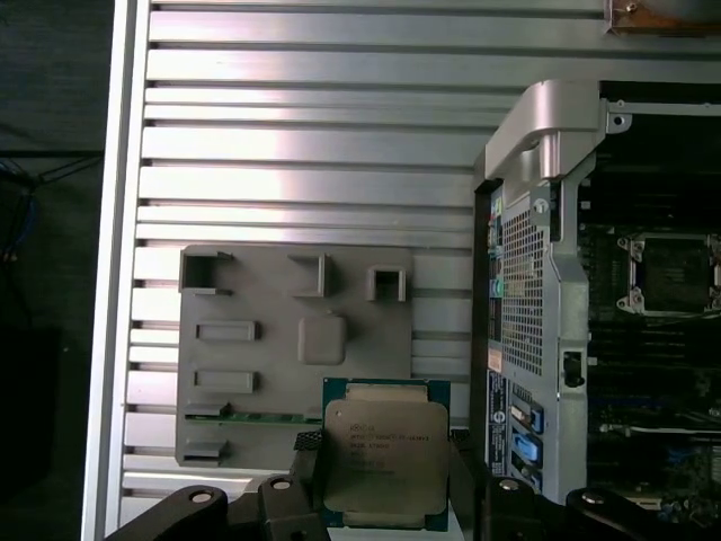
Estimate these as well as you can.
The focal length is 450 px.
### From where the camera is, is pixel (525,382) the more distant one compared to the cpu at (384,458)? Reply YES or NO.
YES

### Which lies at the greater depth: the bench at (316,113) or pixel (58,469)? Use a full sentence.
Measured from the camera, the farther of the bench at (316,113) and pixel (58,469) is pixel (58,469).

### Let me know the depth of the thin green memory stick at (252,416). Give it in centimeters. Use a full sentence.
Along the camera's viewing axis, the thin green memory stick at (252,416) is 41.0 cm out.

